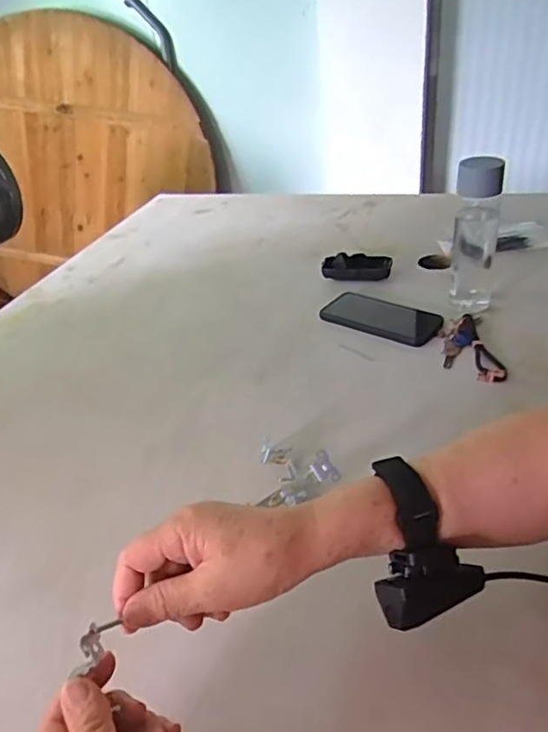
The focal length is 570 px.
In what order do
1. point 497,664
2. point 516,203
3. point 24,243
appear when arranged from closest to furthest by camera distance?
point 497,664 → point 516,203 → point 24,243

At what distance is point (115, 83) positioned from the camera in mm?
2150

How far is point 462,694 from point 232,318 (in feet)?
2.021

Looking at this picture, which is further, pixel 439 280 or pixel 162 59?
pixel 162 59

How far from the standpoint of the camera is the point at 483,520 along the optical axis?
1.253ft

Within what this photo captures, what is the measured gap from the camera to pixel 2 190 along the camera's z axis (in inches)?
66.34

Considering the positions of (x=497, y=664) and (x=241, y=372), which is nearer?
(x=497, y=664)

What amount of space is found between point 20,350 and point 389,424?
21.81 inches

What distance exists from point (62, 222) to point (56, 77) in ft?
1.895

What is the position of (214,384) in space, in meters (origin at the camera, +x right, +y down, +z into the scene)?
(-0.076, 0.024, 0.736)

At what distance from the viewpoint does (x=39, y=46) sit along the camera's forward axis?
209.1cm

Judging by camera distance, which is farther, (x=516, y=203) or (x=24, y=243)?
(x=24, y=243)

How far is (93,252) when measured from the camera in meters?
1.221

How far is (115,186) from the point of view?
2370 millimetres

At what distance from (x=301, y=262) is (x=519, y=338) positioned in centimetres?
45.5

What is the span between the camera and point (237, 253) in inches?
44.13

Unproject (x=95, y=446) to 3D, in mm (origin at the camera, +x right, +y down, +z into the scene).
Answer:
(-210, 95, 671)

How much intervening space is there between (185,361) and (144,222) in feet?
2.124

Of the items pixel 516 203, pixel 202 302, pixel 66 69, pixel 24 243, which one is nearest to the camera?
pixel 202 302

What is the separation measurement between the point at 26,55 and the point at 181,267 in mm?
1600

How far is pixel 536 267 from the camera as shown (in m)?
0.956

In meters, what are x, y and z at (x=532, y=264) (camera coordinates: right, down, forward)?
(0.429, -0.168, 0.961)

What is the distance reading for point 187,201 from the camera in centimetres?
143.7
